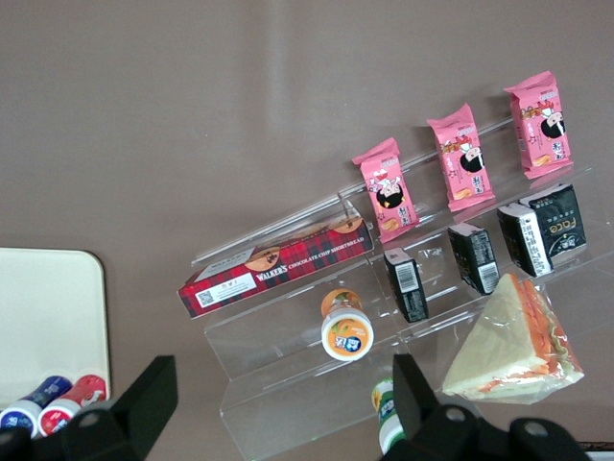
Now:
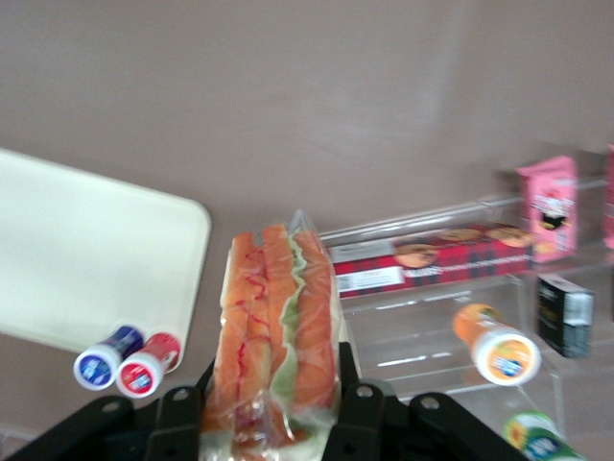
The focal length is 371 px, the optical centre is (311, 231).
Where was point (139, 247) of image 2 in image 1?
[45, 302]
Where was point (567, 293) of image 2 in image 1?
[395, 265]
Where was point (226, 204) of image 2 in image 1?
[113, 246]
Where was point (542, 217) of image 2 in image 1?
[381, 198]
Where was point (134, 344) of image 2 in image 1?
[60, 392]
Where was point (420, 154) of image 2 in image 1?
[273, 162]
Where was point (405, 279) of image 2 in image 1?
[258, 282]
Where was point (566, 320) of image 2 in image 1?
[402, 289]
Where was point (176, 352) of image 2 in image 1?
[100, 391]
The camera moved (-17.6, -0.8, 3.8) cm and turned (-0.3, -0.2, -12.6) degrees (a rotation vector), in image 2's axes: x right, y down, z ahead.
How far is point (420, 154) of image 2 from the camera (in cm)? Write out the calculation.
In image 1: (273, 162)
Lens distortion: small
With the camera's turn undone = (273, 162) rotated by (0.3, 0.2, 12.6) degrees = (290, 154)
Disparity in x = 290 - 420 = -130 px
Pixels from centre = 290 - 311 = -21 px
Depth = (focal length · move right - pixels from centre · move ahead) / disparity = (371 · (-17.6) - (-21) · 3.8) / (-130) = (-6529.6 - (-79.8)) / (-130) = -6449.8 / (-130) = 49.6 cm
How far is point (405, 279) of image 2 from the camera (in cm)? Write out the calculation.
In image 1: (258, 282)
Lens distortion: small
With the camera's turn undone = (258, 282) rotated by (0.3, 0.2, 12.6) degrees = (250, 267)
Disparity in x = 250 - 405 = -155 px
Pixels from centre = 250 - 311 = -61 px
Depth = (focal length · move right - pixels from centre · move ahead) / disparity = (371 · (-17.6) - (-61) · 3.8) / (-155) = (-6529.6 - (-231.8)) / (-155) = -6297.8 / (-155) = 40.6 cm
